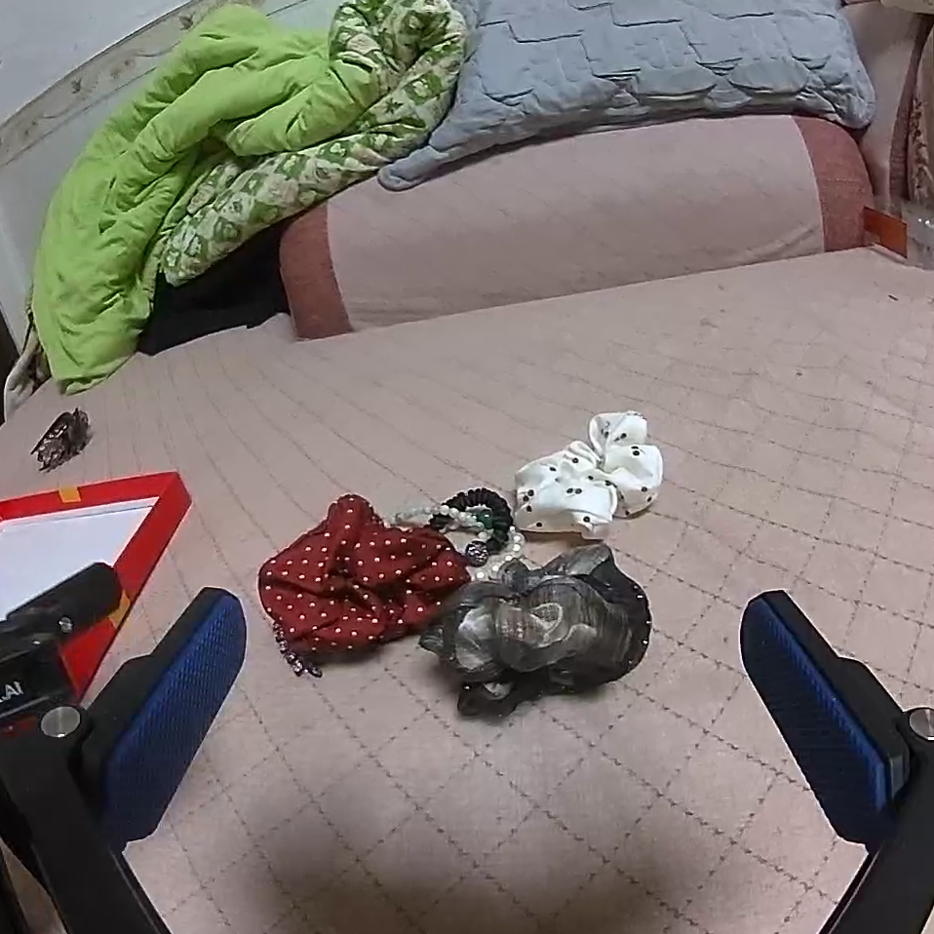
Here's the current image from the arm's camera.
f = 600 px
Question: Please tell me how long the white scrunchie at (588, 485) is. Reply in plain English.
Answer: The estimated length of the white scrunchie at (588, 485) is 8.7 centimeters.

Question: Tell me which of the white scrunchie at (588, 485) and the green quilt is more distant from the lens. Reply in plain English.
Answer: Comparing how far the white scrunchie at (588, 485) and the green quilt are from the camera, the farther is the green quilt.

